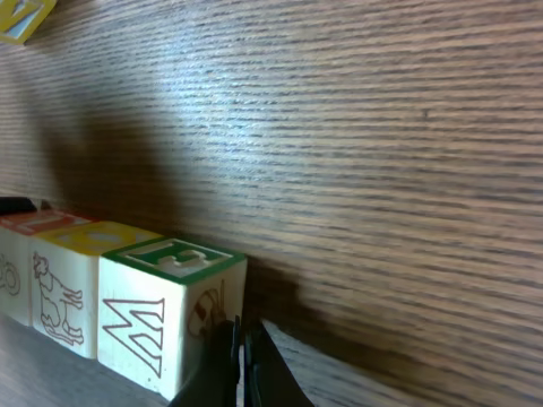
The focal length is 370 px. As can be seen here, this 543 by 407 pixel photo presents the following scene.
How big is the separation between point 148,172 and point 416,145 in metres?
0.078

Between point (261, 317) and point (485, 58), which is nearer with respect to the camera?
point (485, 58)

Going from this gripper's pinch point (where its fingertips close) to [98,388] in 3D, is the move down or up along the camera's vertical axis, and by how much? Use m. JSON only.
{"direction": "down", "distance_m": 0.039}

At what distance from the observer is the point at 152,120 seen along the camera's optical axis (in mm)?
112

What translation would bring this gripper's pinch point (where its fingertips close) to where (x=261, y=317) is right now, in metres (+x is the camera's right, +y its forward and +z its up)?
(0.005, 0.008, 0.003)

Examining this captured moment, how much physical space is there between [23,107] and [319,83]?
0.126 metres

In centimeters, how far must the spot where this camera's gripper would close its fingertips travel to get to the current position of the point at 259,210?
3.3

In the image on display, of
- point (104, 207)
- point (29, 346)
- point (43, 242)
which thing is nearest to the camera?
point (43, 242)

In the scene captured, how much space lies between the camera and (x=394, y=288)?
0.281ft

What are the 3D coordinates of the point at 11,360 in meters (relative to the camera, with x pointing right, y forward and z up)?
(-0.129, 0.170, -0.078)

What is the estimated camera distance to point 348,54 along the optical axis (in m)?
0.084

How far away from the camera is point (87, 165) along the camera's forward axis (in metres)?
0.128

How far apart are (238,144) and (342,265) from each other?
4.1 centimetres

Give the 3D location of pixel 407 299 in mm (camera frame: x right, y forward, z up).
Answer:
(30, 85, -21)

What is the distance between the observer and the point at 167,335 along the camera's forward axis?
0.262 ft

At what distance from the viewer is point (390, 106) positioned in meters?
0.082

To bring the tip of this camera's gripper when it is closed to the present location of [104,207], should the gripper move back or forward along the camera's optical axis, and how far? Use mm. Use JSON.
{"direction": "forward", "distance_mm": 32}

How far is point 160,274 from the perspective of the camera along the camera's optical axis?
82 millimetres

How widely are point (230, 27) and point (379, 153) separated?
0.168 feet

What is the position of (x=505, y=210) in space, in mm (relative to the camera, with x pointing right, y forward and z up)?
(45, 75, -1)

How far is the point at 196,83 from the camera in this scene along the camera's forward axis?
0.103m

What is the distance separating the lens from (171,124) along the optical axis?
10.9cm

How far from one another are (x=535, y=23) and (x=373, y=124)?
3.2 centimetres

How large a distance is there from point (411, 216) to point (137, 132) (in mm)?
84

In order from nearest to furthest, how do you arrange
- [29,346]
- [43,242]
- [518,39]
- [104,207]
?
[518,39]
[43,242]
[104,207]
[29,346]

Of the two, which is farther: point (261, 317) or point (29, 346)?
point (29, 346)

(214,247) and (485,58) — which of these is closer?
(485,58)
